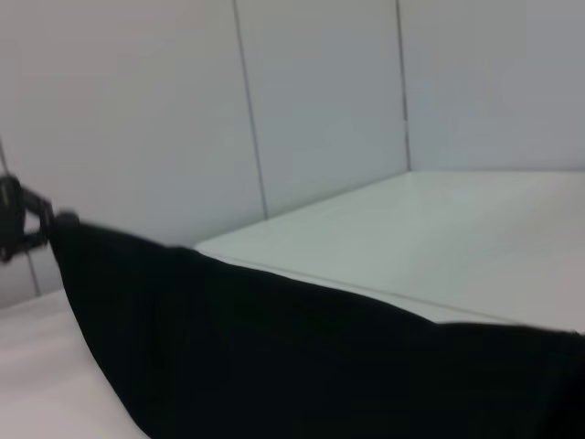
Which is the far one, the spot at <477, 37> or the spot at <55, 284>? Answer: spot at <477, 37>
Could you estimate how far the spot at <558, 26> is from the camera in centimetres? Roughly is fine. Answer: 93
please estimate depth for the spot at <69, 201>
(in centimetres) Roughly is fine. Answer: 81
